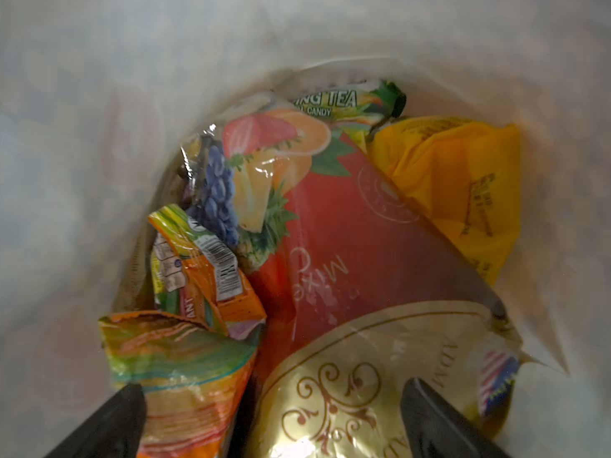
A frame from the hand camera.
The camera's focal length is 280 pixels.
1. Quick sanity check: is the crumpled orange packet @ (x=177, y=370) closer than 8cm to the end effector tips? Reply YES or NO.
YES
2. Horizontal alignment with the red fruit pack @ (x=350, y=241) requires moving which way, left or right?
Right
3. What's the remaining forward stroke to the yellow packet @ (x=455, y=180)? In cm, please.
Approx. 8.6cm
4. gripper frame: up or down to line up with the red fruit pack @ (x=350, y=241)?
Up
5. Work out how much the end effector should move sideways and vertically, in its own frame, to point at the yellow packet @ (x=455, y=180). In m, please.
Right by 0.097m and up by 0.047m
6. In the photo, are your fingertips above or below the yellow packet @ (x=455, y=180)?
Below
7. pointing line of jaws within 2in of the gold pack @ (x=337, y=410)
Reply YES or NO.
YES
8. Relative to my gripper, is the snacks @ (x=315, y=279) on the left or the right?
Right
